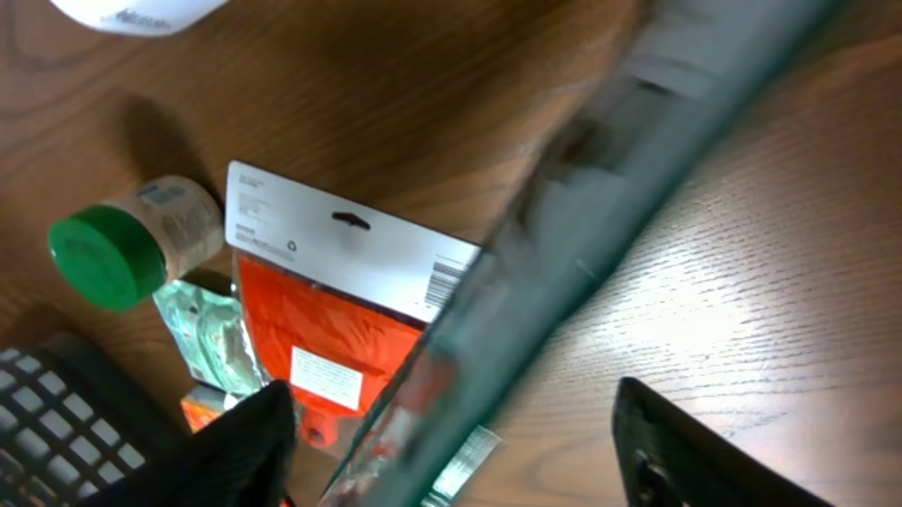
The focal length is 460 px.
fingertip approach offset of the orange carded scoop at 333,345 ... 21.3 centimeters
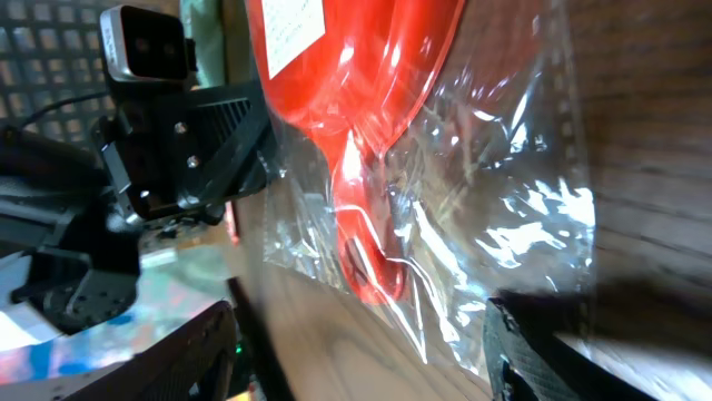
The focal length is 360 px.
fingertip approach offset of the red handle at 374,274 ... 4.2 centimeters
